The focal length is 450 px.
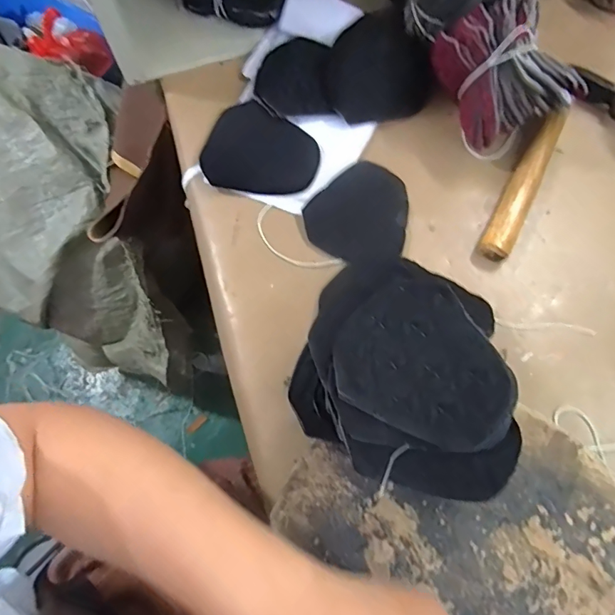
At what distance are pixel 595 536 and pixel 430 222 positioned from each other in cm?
26.8

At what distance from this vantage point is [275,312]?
0.388m

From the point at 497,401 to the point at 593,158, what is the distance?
29.3cm

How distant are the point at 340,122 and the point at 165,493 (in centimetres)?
35.8

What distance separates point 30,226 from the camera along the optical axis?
0.744 m

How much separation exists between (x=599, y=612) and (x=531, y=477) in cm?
8.6

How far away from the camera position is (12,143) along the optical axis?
0.750m

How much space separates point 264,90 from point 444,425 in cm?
36.1

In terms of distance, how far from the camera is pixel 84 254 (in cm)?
75.4

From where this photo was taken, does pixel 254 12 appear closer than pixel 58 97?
Yes

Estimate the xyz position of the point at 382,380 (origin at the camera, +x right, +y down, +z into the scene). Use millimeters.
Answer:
(47, 46, 284)

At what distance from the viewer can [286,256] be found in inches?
15.70

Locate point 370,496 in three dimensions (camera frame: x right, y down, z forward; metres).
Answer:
(0.045, 0.133, 0.319)

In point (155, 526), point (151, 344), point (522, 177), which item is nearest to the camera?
point (155, 526)

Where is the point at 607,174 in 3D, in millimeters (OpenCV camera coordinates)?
(282, -126, 413)

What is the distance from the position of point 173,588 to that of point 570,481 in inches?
10.60

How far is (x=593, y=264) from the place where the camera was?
0.389 meters

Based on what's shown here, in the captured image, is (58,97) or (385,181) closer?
(385,181)

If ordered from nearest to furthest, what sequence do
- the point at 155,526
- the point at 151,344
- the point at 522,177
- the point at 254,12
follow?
the point at 155,526
the point at 522,177
the point at 254,12
the point at 151,344

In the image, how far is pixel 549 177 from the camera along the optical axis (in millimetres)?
413

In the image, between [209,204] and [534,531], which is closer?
[534,531]

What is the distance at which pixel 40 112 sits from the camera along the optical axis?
0.801m

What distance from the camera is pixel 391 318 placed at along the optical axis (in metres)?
0.293
